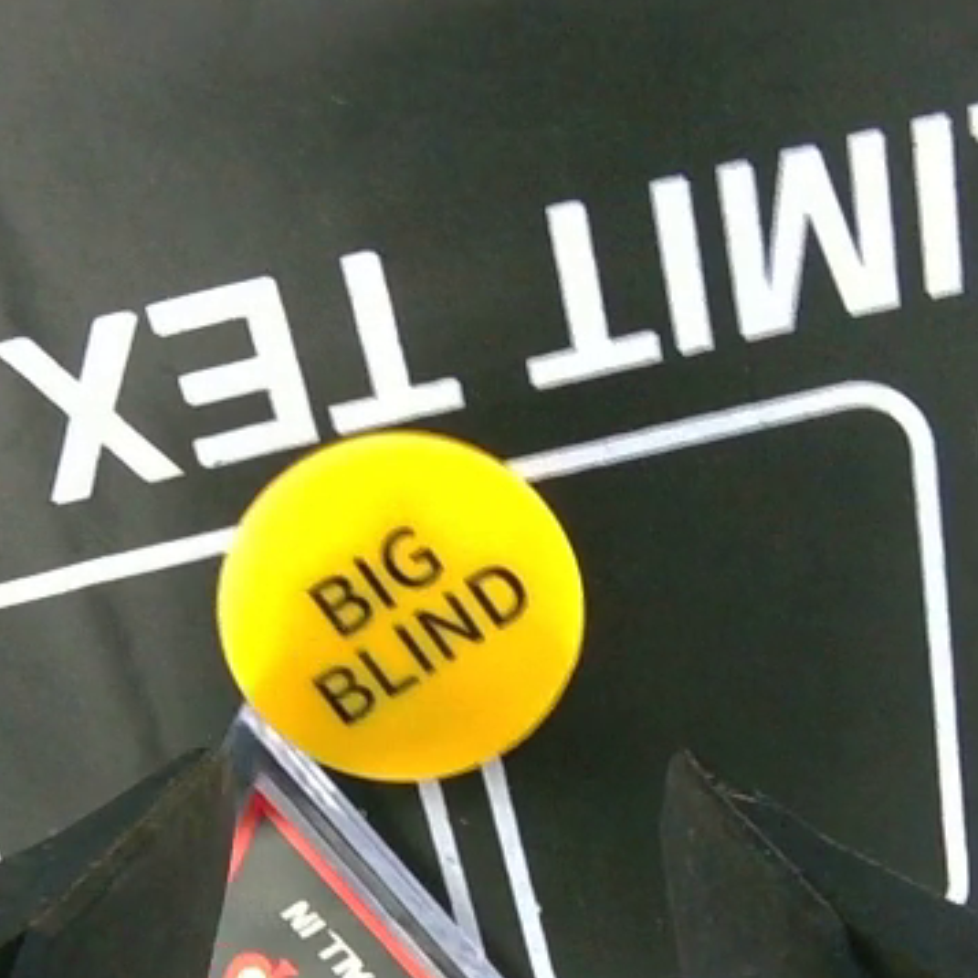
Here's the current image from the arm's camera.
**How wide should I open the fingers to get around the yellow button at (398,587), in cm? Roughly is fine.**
Looks like 5 centimeters.

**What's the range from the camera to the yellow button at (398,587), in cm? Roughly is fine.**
I'd say 15 centimeters.

